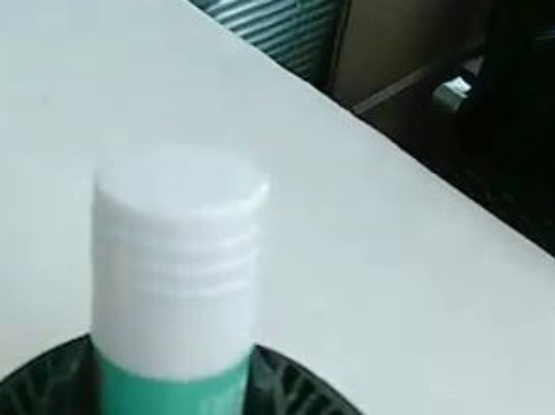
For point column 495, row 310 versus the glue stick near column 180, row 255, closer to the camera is the glue stick near column 180, row 255.
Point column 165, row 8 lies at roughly 0.595m from the camera.
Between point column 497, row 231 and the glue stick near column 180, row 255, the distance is 0.420m.
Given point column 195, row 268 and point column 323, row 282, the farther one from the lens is point column 323, row 282.
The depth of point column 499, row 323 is 0.459m.
